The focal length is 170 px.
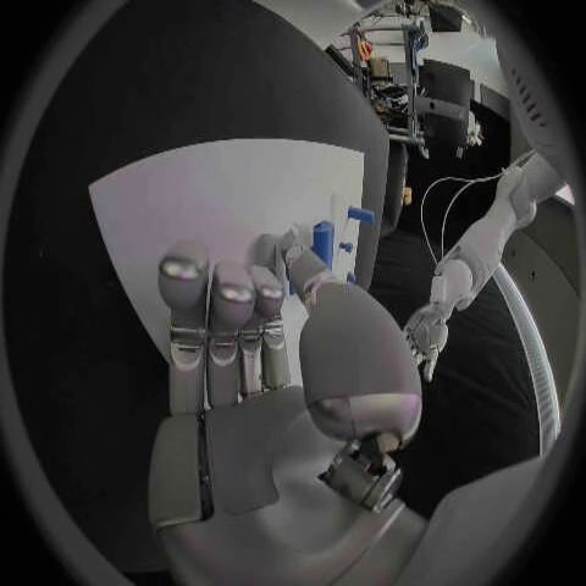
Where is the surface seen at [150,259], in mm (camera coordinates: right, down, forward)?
(-80, -15, 75)

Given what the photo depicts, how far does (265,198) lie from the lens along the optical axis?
128mm

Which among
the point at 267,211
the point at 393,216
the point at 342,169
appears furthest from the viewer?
the point at 393,216

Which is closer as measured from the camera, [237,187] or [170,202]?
[170,202]

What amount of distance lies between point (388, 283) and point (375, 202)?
1.259 m

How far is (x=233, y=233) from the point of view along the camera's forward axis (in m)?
0.115

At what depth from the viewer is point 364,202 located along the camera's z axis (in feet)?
1.134

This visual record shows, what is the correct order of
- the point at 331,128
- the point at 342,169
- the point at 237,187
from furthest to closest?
the point at 342,169, the point at 331,128, the point at 237,187

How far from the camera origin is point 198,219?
0.300 ft

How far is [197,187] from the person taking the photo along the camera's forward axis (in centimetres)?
8.4

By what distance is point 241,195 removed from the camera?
110 mm

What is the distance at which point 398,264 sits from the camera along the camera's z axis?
1.686m

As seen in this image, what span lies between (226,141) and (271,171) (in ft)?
0.149

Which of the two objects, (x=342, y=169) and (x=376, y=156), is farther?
(x=376, y=156)

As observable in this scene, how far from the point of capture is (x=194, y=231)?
0.301ft

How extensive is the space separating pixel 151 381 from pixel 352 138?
365mm

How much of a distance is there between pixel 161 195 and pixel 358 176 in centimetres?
32.7

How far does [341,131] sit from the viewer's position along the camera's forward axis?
0.621 ft

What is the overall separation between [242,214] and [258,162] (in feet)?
0.117

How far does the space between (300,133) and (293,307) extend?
158 millimetres

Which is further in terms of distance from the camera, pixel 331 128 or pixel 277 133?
pixel 331 128

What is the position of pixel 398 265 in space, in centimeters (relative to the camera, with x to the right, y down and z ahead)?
(131.1, -25.0, 167.5)

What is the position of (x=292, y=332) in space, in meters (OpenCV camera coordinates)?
(0.006, 0.044, 0.220)
